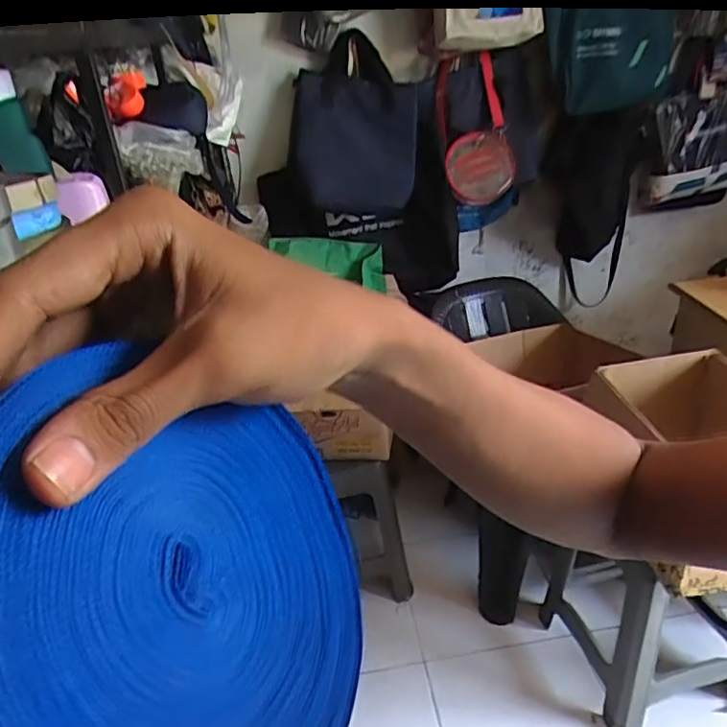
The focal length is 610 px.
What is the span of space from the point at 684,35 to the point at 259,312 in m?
2.208

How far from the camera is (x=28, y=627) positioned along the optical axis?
13.9cm

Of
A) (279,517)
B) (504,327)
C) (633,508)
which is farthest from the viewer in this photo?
(504,327)

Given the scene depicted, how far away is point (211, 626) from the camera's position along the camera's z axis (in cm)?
17.7

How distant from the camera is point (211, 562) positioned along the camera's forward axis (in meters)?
0.186

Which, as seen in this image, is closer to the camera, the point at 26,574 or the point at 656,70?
the point at 26,574

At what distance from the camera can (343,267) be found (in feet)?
6.405

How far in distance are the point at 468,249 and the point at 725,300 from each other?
767mm

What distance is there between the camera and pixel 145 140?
0.894m

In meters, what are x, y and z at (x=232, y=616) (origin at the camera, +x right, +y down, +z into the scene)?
(-0.039, 0.076, 0.184)

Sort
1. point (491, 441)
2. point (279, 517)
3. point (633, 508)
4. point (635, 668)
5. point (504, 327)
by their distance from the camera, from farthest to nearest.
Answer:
point (504, 327) → point (635, 668) → point (633, 508) → point (491, 441) → point (279, 517)

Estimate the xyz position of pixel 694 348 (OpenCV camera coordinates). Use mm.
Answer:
(698, -31, 1287)

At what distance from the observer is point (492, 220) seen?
1.929 metres

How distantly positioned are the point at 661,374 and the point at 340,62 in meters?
1.043

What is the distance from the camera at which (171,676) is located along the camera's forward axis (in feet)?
0.537

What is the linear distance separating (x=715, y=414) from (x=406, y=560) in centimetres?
85.6

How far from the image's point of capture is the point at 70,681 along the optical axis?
14.3cm

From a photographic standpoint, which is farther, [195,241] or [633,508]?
[633,508]

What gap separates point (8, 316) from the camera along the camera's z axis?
0.151 metres

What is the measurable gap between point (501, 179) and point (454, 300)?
0.363 meters

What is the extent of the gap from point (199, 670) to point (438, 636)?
1.558 metres

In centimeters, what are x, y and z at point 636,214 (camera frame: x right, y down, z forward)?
(93.6, -51.2, 209.8)

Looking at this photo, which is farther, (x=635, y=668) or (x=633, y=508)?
(x=635, y=668)
